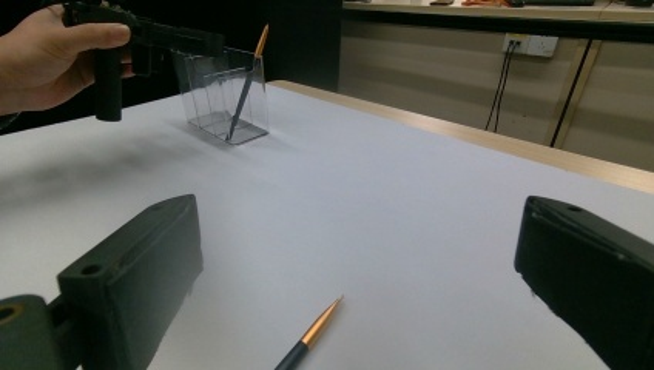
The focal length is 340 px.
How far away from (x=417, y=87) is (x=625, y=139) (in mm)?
822

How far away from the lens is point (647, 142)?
117.8 centimetres

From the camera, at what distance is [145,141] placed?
0.443 m

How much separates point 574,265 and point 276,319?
17.5 centimetres

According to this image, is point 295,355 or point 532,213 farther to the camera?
point 295,355

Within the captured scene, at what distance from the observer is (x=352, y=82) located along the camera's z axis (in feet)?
6.042

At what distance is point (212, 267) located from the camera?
24.9cm

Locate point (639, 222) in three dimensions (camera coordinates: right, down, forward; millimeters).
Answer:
(268, 31, 284)

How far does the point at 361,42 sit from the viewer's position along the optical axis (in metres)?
1.709

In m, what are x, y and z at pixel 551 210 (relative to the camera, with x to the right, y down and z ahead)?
(0.055, 0.006, 0.081)

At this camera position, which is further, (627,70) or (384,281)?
(627,70)

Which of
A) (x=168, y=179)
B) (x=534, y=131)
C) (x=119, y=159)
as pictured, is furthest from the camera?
(x=534, y=131)

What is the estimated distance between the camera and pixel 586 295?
7.1 cm

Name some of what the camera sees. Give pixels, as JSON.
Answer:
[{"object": "clear holder", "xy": [221, 94]}]

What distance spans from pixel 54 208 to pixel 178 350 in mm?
222

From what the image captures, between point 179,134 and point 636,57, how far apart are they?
4.706ft

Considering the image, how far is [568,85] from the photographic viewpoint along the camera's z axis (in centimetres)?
123.1

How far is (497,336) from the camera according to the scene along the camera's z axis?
0.198 meters
